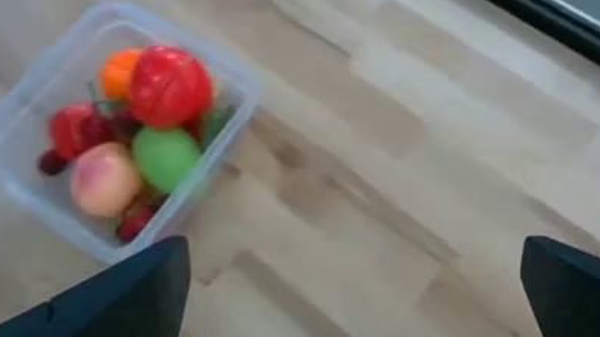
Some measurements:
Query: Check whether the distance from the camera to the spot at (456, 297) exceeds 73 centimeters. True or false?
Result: False.
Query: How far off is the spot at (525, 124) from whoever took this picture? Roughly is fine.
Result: Estimated at 41 centimeters.
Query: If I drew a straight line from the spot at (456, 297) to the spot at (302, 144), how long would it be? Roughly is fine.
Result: approx 17 centimeters
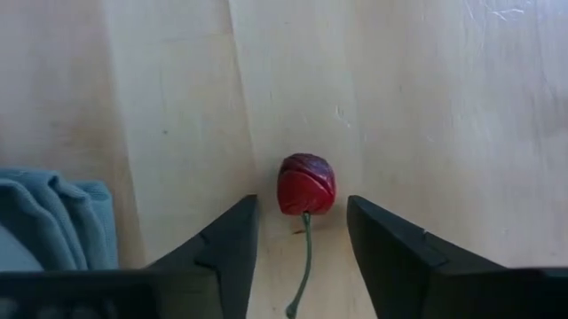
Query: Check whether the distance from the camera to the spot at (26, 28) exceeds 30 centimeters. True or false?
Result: False.
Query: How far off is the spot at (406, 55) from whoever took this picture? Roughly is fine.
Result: Estimated at 11 centimeters.
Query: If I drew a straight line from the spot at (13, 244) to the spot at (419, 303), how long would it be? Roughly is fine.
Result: approx 10 centimeters
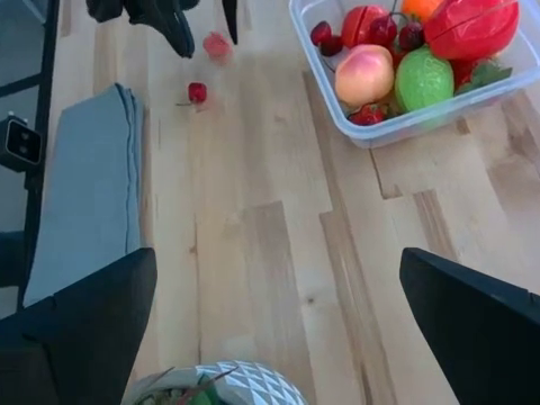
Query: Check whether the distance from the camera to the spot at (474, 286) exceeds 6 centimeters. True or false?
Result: True.
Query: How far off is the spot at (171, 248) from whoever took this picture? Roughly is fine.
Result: Estimated at 35 centimeters.
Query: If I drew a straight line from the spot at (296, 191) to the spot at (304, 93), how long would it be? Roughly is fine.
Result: approx 11 centimeters
